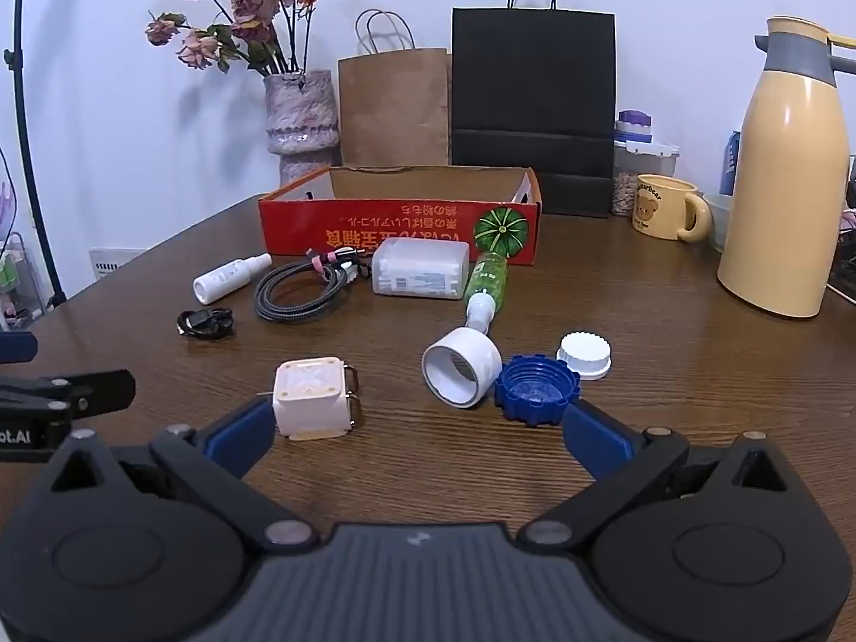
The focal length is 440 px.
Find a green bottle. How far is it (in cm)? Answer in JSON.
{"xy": [486, 280], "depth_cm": 37.7}
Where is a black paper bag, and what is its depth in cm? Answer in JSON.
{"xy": [533, 76], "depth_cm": 59.6}
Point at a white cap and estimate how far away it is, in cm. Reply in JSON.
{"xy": [586, 353], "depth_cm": 29.8}
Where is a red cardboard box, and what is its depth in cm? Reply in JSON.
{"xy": [490, 208], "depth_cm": 45.7}
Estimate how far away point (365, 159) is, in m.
0.770
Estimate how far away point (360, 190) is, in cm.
71.1
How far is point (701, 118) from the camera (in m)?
0.640
